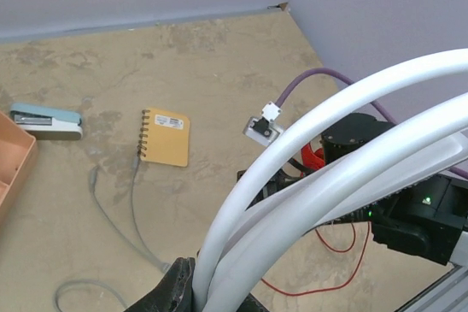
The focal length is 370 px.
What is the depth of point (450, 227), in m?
0.33
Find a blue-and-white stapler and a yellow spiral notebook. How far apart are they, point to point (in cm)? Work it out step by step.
Blue-and-white stapler: at (51, 123), depth ≈ 56.2 cm
Yellow spiral notebook: at (164, 125), depth ≈ 64.3 cm
Offset across the image ≈ 16.1 cm
Depth offset = 64.3 − 56.2 = 8.1 cm
Distance = √(offset across the image² + depth offset²) = √(16.1² + 8.1²) = 18.0 cm
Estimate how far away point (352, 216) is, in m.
0.40
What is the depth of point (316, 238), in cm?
66.6
